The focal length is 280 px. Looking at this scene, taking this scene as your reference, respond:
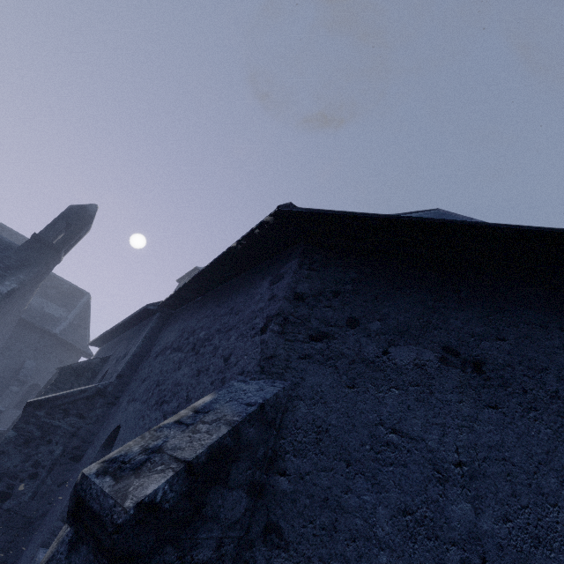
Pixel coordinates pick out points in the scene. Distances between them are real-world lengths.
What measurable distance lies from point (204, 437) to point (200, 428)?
0.49 ft

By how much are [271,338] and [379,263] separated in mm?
1720

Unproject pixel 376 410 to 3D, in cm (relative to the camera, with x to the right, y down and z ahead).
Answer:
(90, 122, 267)

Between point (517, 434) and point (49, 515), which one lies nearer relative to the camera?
point (517, 434)

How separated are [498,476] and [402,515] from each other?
2.73ft

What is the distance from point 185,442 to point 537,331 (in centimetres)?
346

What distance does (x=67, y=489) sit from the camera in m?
5.84

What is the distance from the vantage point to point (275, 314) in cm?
354

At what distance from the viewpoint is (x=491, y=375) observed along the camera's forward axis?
269cm

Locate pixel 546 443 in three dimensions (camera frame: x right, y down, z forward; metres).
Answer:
(2.17, 1.33, 2.31)

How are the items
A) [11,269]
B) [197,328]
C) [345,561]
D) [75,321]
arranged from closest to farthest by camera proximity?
[345,561]
[197,328]
[11,269]
[75,321]

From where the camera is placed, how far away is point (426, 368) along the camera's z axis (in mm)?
2826

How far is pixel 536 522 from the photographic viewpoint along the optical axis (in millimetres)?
2055

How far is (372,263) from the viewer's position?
148 inches

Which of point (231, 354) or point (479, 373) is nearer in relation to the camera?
point (479, 373)

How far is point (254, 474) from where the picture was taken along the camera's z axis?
2344 millimetres

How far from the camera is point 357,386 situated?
2.83m

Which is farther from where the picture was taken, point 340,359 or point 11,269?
point 11,269

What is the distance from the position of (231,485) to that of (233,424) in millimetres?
424

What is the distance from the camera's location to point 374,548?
83.2 inches

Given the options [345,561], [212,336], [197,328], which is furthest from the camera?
[197,328]

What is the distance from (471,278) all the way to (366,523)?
108 inches

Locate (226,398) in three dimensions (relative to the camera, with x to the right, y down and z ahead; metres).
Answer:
(-0.53, 1.12, 2.69)
